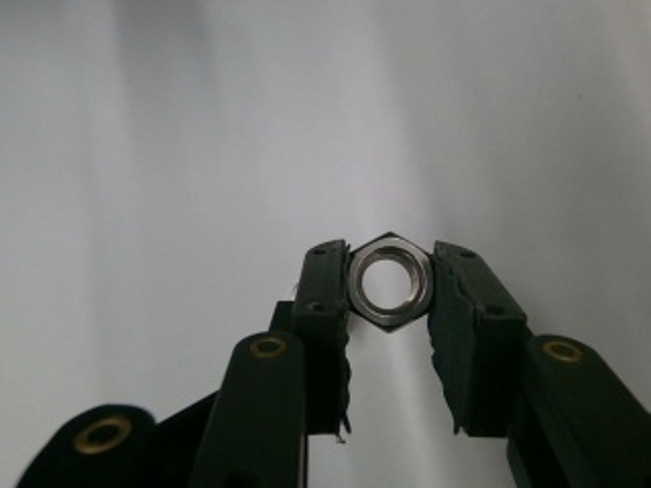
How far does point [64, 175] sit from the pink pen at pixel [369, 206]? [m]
This image doesn't seem to have a pink pen in it.
Give a pixel on a nut, and its distance along the optical axis in m.
[387, 281], 0.157 m
depth from camera for point [558, 177]
[m]
Relative to the camera, point [558, 177] sits at a depth of 0.159 m.
